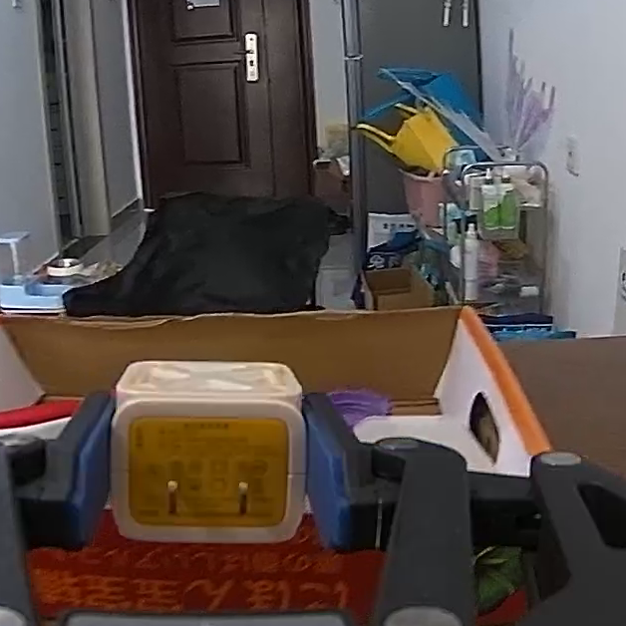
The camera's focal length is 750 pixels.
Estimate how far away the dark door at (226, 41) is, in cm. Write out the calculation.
True size ~ 113.3 cm
Edges: (134, 48), (307, 36)
Apparent size = sqrt((307 - 134)**2 + (48 - 36)**2) = 173 px
Depth = focal length * true size / apparent size = 750 * 113.3 / 173 = 491.2 cm
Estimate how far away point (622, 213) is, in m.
1.373
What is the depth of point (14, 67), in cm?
318.5
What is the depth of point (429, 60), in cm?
286.9
